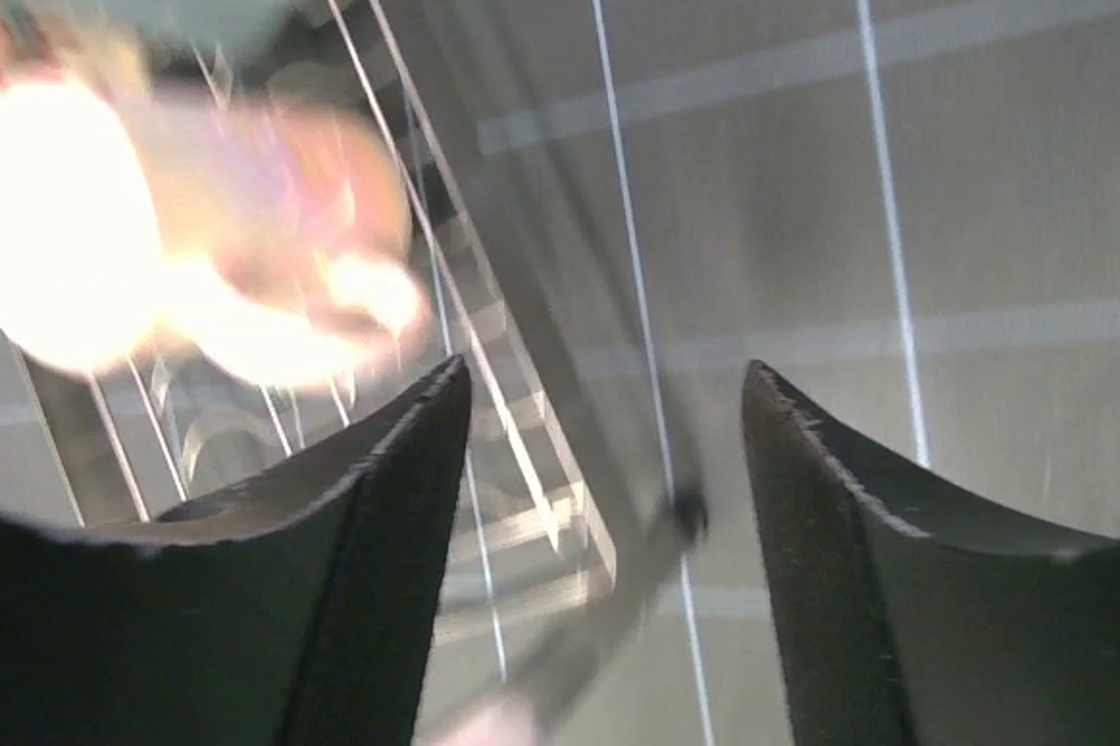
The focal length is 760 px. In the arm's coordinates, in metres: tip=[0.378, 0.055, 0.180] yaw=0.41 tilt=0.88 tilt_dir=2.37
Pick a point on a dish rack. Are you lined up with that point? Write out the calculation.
Dish rack: at (559, 558)
Going straight down, the gripper lands at: (783, 300)
Gap right in the picture: about -0.104 m
Gap up in the picture: about -0.128 m
Picture right, in the arm's axes = (cos(yaw), sin(yaw)) = (cos(0.41), sin(0.41)) = (0.917, 0.399)
Picture up, in the arm's axes = (-sin(yaw), cos(yaw)) = (-0.399, 0.917)
Move = gap right * picture right + gap up * picture up = -0.104 * (0.917, 0.399) + (-0.128) * (-0.399, 0.917) = (-0.044, -0.159) m
New position = tip + move = (0.378, 0.055) + (-0.044, -0.159) = (0.334, -0.104) m
Distance to move = sqrt((-0.044)^2 + (-0.159)^2) = 0.165 m
Lined up (within 0.02 m)? 0.165 >= 0.02, so no
